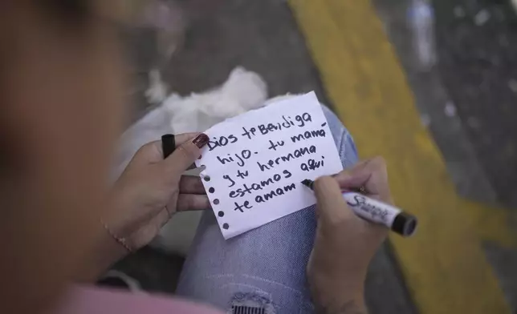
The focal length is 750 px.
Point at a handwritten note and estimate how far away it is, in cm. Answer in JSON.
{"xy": [266, 163], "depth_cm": 79.8}
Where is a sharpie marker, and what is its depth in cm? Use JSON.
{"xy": [377, 211], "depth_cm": 70.1}
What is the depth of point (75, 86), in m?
0.430
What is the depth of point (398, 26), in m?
1.077
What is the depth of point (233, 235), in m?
0.780
